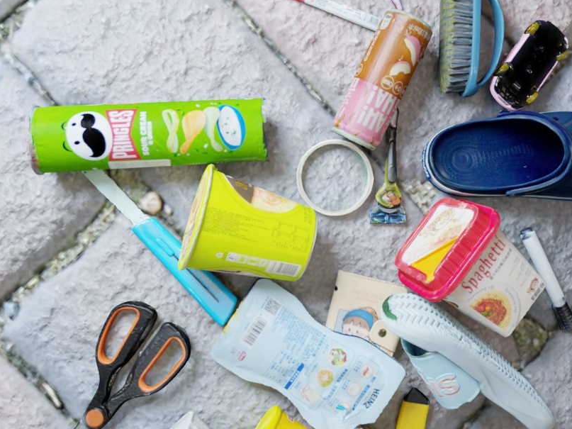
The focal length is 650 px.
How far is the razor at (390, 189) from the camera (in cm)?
73.6
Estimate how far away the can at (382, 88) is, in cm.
70.9
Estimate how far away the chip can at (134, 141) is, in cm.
67.6
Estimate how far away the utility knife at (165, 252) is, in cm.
70.2
